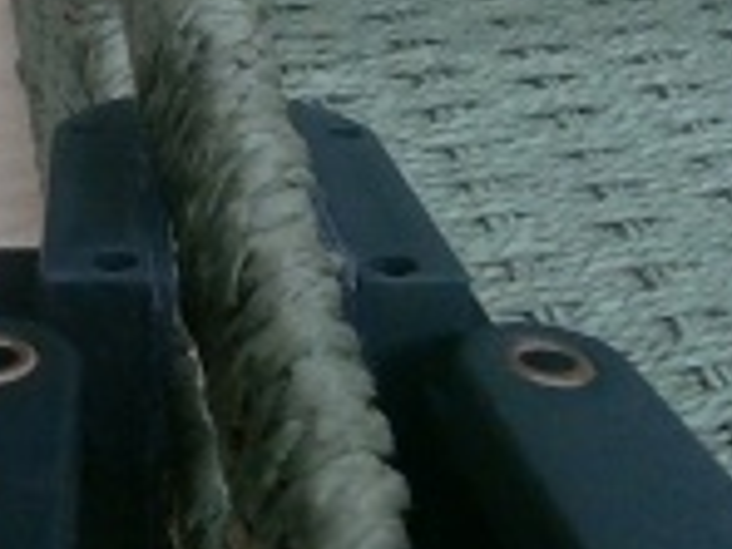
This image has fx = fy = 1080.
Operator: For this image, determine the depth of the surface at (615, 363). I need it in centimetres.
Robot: ~7.8 cm
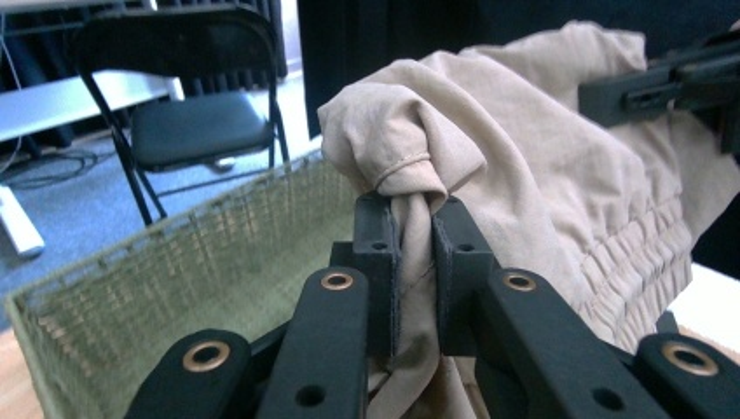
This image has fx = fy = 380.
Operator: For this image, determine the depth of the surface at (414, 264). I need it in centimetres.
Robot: ~8.6 cm
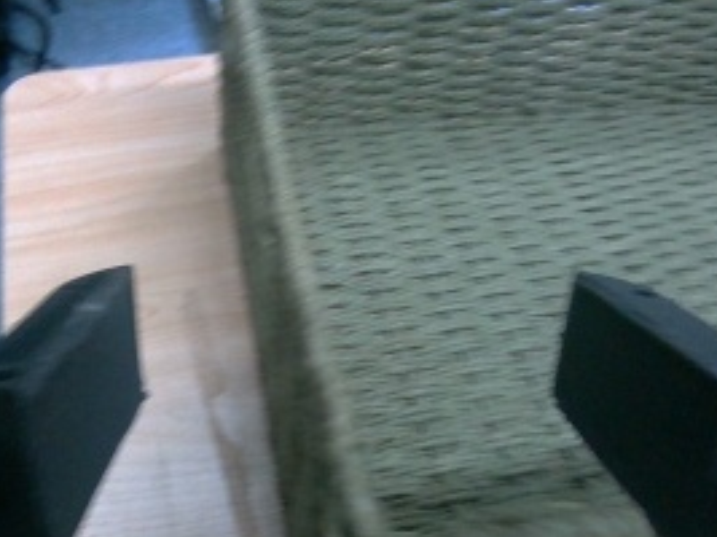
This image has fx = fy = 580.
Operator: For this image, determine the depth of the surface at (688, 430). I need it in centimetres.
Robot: ~7.6 cm
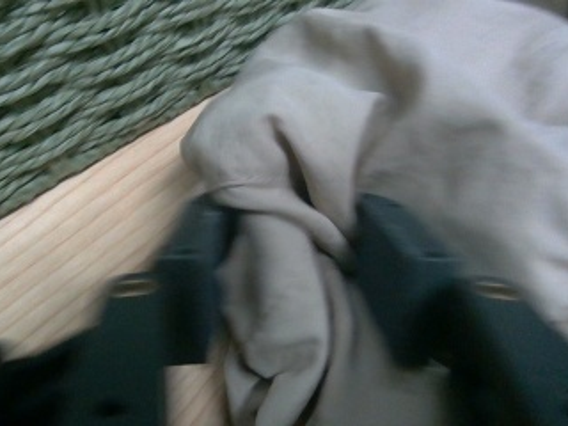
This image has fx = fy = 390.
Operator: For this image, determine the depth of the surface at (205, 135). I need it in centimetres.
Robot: ~9.1 cm
